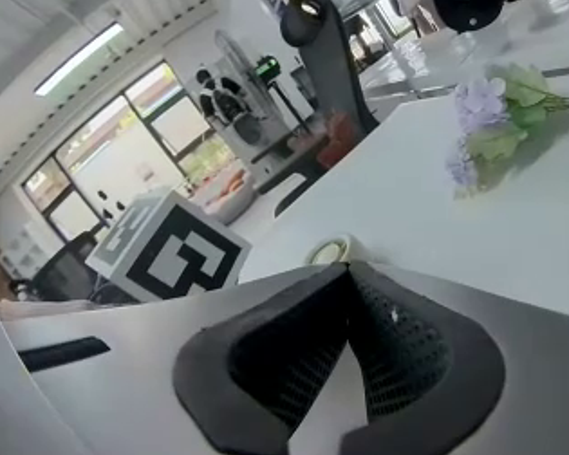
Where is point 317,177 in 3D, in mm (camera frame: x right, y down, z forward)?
(88, -134, 748)

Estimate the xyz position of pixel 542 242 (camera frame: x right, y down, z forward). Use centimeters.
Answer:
(19.3, 2.8, 16.0)

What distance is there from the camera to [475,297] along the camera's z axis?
0.077 m

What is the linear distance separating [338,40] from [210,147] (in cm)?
394.0

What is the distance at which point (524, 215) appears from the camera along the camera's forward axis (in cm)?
18.4

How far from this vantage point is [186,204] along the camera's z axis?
0.170 meters

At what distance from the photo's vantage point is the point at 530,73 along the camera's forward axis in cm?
17.1

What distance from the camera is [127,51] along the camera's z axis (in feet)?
11.269

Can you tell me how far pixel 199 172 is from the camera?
443.3 centimetres

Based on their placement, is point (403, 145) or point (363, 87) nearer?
point (403, 145)

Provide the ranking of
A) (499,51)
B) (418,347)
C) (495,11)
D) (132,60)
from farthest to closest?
(132,60) → (499,51) → (495,11) → (418,347)

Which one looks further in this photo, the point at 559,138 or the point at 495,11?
the point at 495,11

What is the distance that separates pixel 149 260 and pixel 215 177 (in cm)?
431.9

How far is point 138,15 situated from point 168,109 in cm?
146.9

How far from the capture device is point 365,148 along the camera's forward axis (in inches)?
21.22

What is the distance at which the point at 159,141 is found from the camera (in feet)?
13.562

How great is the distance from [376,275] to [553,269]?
0.156m

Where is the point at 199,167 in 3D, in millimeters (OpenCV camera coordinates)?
(-1393, -916, 4396)

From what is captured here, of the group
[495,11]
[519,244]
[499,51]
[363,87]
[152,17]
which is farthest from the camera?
[152,17]

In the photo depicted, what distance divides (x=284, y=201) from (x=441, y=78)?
2.802ft

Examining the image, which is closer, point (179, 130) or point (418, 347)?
point (418, 347)

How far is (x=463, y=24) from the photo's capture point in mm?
373

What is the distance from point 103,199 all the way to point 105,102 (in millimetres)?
1588
